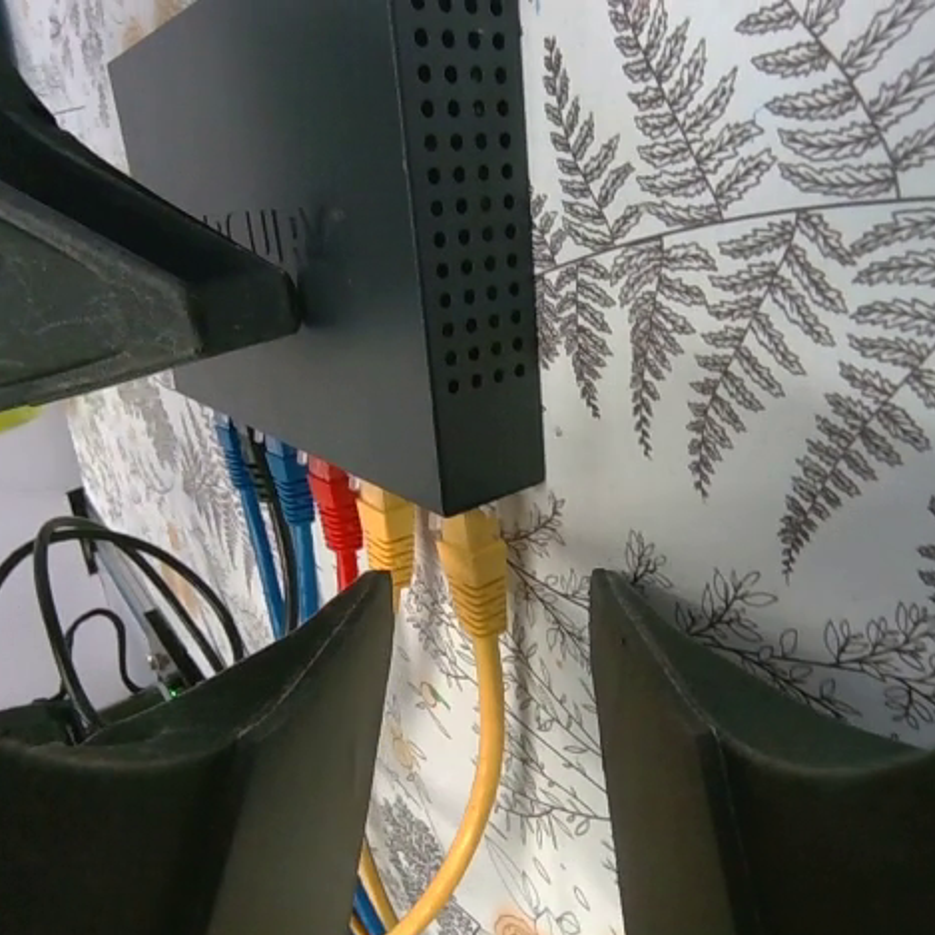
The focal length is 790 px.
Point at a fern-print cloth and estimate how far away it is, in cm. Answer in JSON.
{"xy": [836, 238], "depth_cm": 9.7}
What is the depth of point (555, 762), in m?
0.18
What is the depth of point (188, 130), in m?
0.19
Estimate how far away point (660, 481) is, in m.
0.13
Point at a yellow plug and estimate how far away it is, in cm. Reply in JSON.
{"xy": [471, 547], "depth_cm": 15.7}
